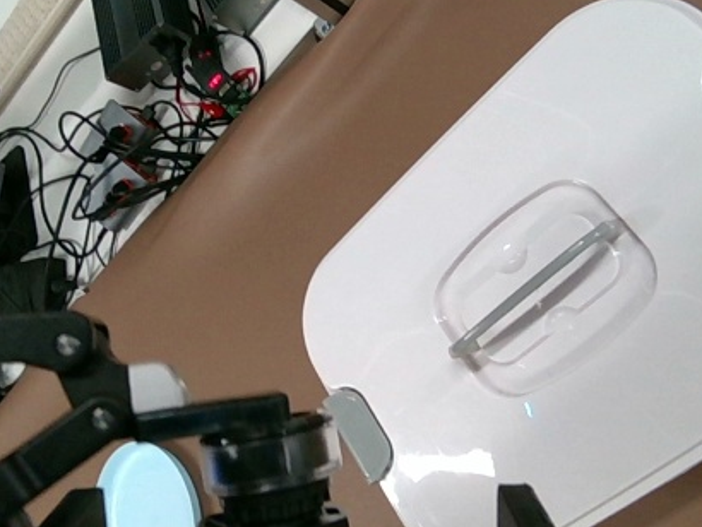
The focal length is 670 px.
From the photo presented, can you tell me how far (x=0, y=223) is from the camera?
3.323 ft

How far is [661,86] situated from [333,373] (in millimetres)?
269

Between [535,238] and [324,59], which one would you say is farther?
[324,59]

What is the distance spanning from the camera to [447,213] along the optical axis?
42.5 cm

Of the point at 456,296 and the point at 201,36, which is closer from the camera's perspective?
the point at 456,296

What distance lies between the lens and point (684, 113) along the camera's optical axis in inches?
13.69

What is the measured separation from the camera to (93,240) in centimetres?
90.0

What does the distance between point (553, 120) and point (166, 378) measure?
318 mm

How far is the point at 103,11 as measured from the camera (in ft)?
2.753

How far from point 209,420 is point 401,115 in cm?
53.0

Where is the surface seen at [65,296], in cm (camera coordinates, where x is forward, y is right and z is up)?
(92.5, -40.0, -4.7)

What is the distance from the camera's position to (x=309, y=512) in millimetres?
143

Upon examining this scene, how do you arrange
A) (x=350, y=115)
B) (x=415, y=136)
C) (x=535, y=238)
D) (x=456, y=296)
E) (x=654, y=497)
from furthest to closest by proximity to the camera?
1. (x=350, y=115)
2. (x=415, y=136)
3. (x=654, y=497)
4. (x=456, y=296)
5. (x=535, y=238)

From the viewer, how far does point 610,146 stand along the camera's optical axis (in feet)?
1.211

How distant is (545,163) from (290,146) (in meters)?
0.369

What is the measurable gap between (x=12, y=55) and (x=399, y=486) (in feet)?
3.193

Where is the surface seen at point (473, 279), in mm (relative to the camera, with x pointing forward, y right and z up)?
(413, 76, -10)

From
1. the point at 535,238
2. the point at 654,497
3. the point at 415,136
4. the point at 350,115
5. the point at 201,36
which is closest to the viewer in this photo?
the point at 535,238

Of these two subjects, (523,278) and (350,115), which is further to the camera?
(350,115)

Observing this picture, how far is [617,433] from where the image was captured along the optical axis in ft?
1.164

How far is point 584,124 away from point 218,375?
503mm

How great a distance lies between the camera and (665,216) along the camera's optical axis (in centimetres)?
35.0

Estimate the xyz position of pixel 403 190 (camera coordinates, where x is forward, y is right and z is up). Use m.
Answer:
(0.444, 0.035, 0.049)
